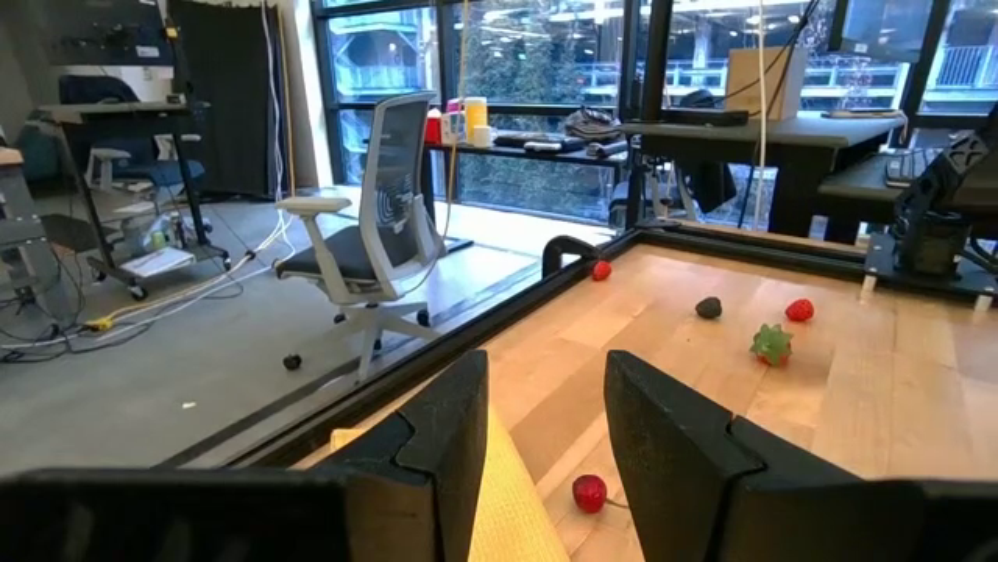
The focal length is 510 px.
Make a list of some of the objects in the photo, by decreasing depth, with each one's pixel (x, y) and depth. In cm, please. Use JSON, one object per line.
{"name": "black monitor", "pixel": [72, 32], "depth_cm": 283.0}
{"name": "black standing desk", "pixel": [92, 124], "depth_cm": 257.8}
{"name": "cardboard box", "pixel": [454, 131], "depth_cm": 240.5}
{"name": "yellow bottle", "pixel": [474, 106], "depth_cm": 237.8}
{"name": "black standing desk", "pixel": [618, 161], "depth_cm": 203.6}
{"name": "gray office chair", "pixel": [393, 245], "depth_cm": 186.3}
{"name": "cardboard box", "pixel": [743, 64], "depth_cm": 117.1}
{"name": "black standing desk", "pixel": [803, 150], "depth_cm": 93.9}
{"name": "black standing desk", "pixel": [853, 195], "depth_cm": 90.0}
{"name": "red strawberry", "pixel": [802, 309], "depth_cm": 54.5}
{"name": "green strawberry toy", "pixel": [771, 345], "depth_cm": 46.5}
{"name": "red cherry", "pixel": [588, 492], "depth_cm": 31.2}
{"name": "yellow cloth", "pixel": [512, 522], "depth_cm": 28.7}

